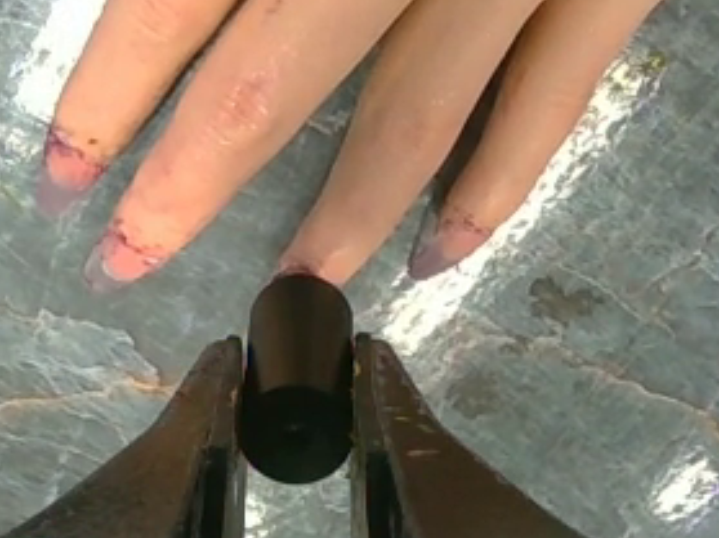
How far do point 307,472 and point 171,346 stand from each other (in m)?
0.067

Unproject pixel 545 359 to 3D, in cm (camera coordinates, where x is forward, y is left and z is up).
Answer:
(19.7, -3.6, -1.7)

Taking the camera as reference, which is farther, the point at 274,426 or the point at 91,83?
the point at 91,83

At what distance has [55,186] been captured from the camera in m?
0.183

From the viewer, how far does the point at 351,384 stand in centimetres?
13.9

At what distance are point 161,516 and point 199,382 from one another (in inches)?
1.70

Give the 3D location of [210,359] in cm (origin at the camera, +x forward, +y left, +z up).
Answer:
(14.0, 2.1, -1.2)

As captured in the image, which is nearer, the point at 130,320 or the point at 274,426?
the point at 274,426

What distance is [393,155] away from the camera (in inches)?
6.22

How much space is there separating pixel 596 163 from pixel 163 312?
0.085 m

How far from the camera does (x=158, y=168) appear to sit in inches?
6.29

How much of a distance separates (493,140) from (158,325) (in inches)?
3.01

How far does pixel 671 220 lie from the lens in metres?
0.183

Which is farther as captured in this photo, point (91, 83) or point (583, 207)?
point (583, 207)

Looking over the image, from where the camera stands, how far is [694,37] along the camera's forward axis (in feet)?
0.551

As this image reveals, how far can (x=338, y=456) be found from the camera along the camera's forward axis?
138 mm

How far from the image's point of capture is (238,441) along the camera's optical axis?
136 millimetres

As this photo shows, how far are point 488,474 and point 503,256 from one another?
9.3 centimetres

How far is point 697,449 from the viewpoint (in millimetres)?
206

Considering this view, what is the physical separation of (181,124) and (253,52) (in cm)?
1.9

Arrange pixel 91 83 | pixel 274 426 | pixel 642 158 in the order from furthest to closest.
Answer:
pixel 642 158
pixel 91 83
pixel 274 426

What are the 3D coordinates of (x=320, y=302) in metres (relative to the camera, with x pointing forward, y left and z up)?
(0.152, 0.006, -0.005)

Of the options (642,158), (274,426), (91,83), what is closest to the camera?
(274,426)
